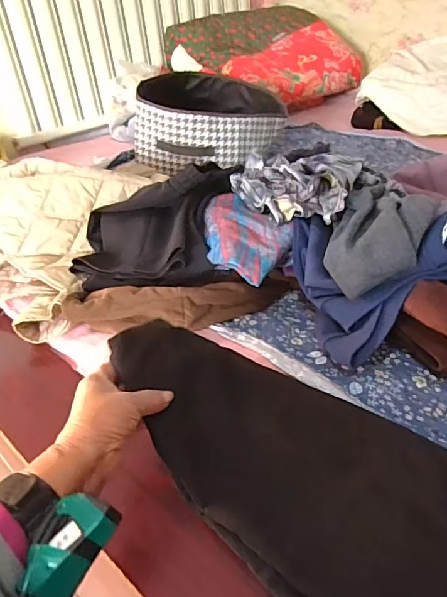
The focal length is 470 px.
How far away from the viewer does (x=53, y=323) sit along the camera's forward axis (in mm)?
700

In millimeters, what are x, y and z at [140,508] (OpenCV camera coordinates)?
(-82, 208, 472)

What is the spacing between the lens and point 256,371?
1.749ft

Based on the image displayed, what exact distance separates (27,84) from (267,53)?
81.7 centimetres

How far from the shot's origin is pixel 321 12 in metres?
1.903

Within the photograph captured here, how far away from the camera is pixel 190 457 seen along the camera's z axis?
0.451 metres

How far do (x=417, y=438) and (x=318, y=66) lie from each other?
1.582 meters

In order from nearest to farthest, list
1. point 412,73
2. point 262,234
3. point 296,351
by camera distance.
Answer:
1. point 296,351
2. point 262,234
3. point 412,73

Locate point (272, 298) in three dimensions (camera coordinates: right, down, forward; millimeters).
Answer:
(76, 0, 724)

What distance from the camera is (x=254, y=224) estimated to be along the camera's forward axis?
0.693 meters

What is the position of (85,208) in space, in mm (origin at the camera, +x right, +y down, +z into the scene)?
(-251, -165, 863)

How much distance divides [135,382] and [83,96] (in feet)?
4.781

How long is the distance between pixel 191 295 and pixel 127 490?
0.877 feet

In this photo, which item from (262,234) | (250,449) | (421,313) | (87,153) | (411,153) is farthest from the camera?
(87,153)

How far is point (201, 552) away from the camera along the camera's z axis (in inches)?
16.88

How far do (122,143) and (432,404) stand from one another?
4.699 feet

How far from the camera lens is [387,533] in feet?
1.269

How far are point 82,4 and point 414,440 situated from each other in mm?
1658

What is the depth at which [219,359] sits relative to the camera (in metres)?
0.534

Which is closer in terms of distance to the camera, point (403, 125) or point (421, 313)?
point (421, 313)

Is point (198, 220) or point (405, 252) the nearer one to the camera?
point (405, 252)

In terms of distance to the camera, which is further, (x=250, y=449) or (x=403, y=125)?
(x=403, y=125)

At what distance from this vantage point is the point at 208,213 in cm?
73.4
